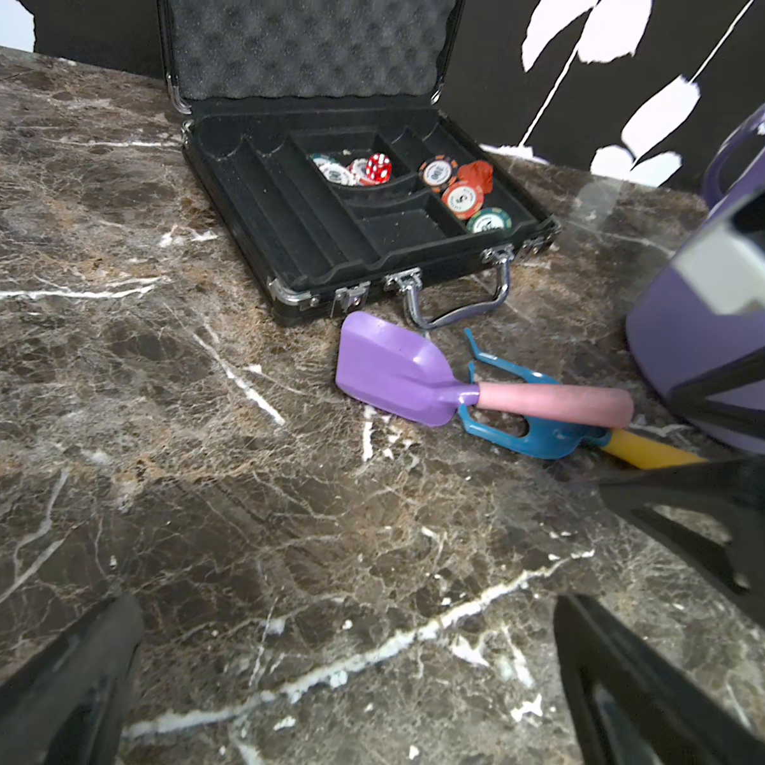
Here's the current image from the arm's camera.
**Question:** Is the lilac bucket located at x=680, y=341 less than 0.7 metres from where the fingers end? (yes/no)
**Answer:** Yes.

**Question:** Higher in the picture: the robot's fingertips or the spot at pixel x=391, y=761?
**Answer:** The robot's fingertips.

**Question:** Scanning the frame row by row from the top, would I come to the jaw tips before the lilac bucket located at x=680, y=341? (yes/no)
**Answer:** No.

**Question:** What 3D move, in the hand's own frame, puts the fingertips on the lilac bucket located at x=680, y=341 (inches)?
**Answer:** Right: 10.1 inches / down: 1.6 inches / forward: 9.4 inches.

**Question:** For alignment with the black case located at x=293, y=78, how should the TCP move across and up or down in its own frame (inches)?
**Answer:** Left: 1.8 inches / up: 5.3 inches.

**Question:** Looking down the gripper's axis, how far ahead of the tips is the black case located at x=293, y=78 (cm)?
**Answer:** 40.5 centimetres.

